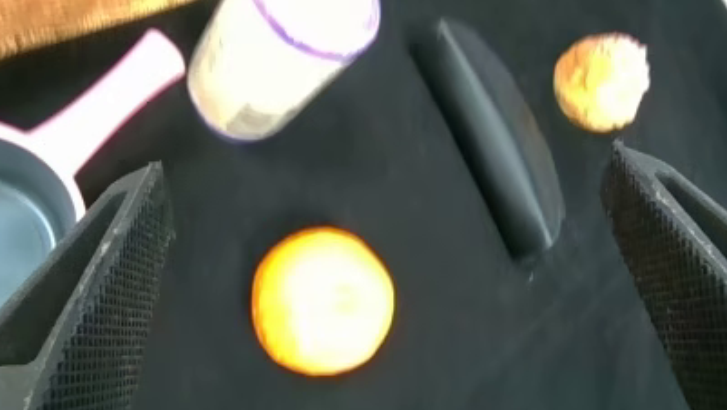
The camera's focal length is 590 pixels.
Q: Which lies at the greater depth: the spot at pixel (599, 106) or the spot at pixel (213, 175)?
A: spot at pixel (599, 106)
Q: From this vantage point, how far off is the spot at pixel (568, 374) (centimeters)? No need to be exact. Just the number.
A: 42
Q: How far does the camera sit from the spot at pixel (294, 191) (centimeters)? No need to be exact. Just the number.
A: 34
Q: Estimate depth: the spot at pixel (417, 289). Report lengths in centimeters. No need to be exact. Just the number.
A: 37
